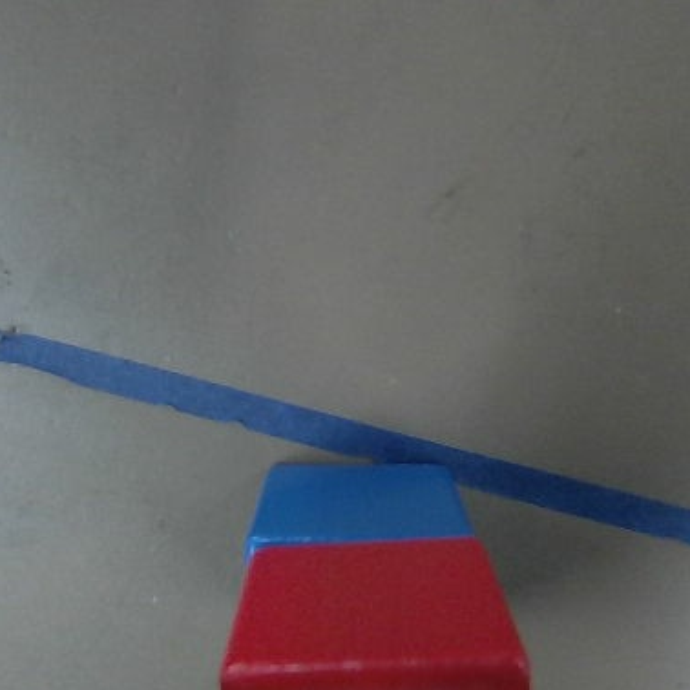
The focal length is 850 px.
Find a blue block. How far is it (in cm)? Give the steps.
Pixel: (311, 502)
Edge pixels: (257, 511), (457, 492)
Apparent size = √((457 - 257)² + (511 - 492)²) = 201 px
Physical size ≈ 4.8 cm
Distance = focal length × physical size / apparent size = 850 × 4.8 / 201 = 20.3 cm
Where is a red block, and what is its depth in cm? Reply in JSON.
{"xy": [376, 670], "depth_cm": 13.4}
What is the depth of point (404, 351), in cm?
21.8
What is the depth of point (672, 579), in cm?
23.4
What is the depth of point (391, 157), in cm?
20.5
